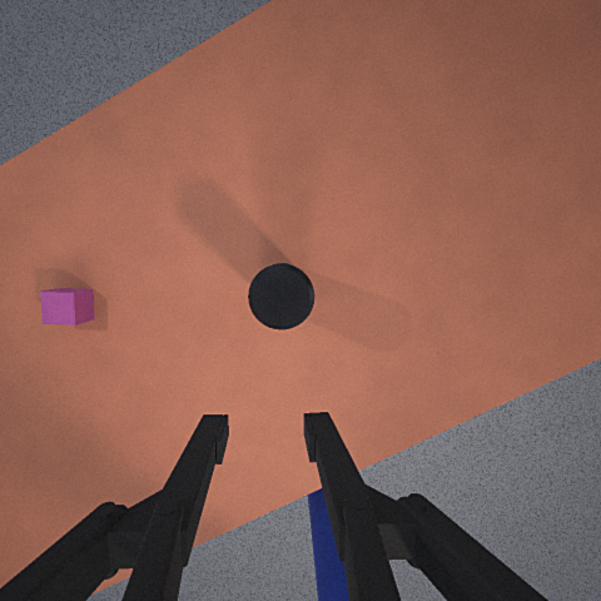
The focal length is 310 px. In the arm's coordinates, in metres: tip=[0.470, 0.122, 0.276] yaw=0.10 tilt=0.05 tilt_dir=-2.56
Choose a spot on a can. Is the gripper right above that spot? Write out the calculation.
Can: at (281, 296)
Going straight down, the gripper lands at: (278, 316)
Offset right in the image ≈ 0.005 m
Offset up in the image ≈ 0.042 m
Image right, in the arm's axes = (cos(yaw), sin(yaw)) = (cos(0.10), sin(0.10)) = (0.995, 0.100)
Image up, in the arm's axes = (-sin(yaw), cos(yaw)) = (-0.100, 0.995)
Move = offset right × image right + offset up × image up = 0.005 × (0.995, 0.100) + 0.042 × (-0.100, 0.995) = (0.001, 0.042) m
New position = tip + move = (0.470, 0.122) + (0.001, 0.042) = (0.471, 0.164) m
Distance to move = √(0.001² + 0.042²) = 0.042 m
Lined up (within 0.02 m)? 0.042 ≥ 0.02, so no
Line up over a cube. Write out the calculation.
Cube: at (66, 306)
Going straight down, the gripper lands at: (278, 316)
Offset right in the image ≈ -0.234 m
Offset up in the image ≈ 0.021 m
Image right, in the arm's axes = (cos(yaw), sin(yaw)) = (cos(0.10), sin(0.10)) = (0.995, 0.100)
Image up, in the arm's axes = (-sin(yaw), cos(yaw)) = (-0.100, 0.995)
Move = offset right × image right + offset up × image up = -0.234 × (0.995, 0.100) + 0.021 × (-0.100, 0.995) = (-0.235, -0.003) m
New position = tip + move = (0.470, 0.122) + (-0.235, -0.003) = (0.235, 0.119) m
Distance to move = √((-0.235)² + (-0.003)²) = 0.235 m
Already lined up (within 0.02 m)? 0.235 ≥ 0.02, so no
